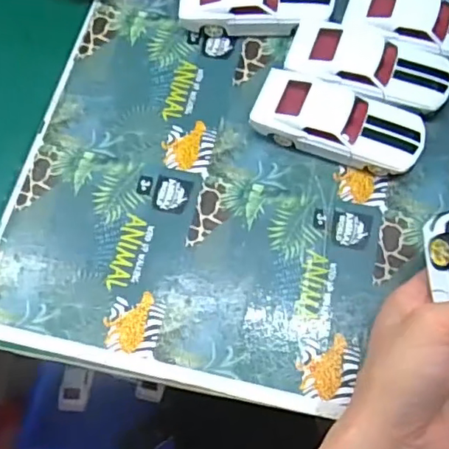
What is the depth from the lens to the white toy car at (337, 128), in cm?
42.7
